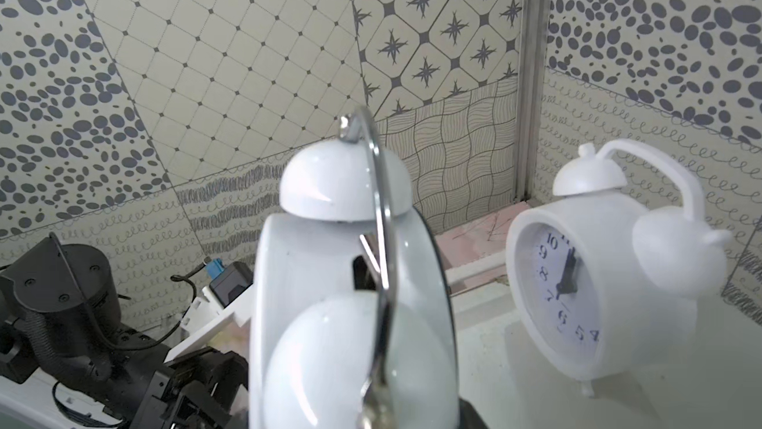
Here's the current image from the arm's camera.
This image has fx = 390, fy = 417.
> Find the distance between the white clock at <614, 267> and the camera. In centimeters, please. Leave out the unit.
16.8
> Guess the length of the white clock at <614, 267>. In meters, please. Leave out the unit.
0.116
